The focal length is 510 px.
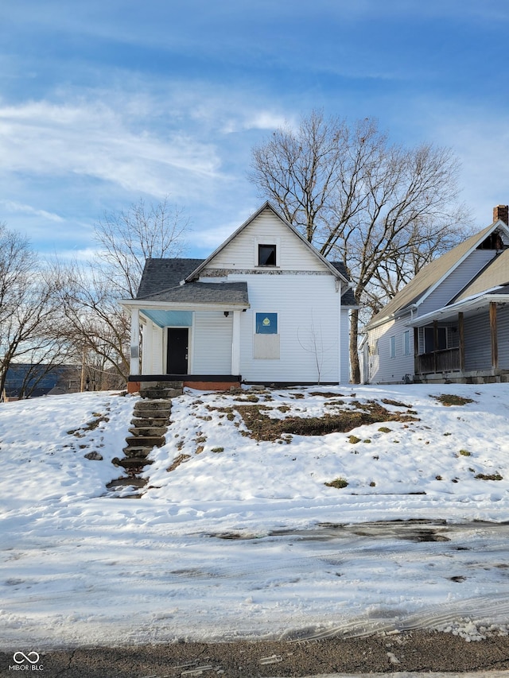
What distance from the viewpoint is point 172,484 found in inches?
353

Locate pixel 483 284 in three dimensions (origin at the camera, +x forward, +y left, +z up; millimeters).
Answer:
(20562, -9221, 2205)

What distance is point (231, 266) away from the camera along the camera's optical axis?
742 inches

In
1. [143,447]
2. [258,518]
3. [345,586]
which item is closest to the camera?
[345,586]

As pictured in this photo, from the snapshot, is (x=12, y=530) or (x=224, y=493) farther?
(x=224, y=493)

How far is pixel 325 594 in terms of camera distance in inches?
174

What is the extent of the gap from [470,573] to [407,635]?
61.9 inches

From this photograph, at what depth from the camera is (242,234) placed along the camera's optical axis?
62.1 ft

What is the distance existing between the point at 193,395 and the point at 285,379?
16.2 feet

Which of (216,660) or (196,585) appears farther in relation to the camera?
(196,585)

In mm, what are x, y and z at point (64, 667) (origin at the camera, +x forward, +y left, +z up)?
(3324, 1232, -2134)

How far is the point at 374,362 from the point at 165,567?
2685 centimetres

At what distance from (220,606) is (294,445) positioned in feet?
20.7

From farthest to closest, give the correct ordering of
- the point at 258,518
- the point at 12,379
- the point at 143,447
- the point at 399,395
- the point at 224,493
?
the point at 12,379, the point at 399,395, the point at 143,447, the point at 224,493, the point at 258,518

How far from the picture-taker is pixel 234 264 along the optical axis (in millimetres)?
18844

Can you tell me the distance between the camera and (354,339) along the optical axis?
34938 millimetres

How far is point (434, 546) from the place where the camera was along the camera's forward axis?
229 inches

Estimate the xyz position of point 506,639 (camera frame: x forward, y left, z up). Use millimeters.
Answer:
(3637, -1789, -2137)

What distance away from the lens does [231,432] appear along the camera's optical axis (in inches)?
435

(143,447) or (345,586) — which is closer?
(345,586)

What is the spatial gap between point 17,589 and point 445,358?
19.3 m

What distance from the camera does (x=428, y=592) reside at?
4410 mm

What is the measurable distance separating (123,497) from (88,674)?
5296mm
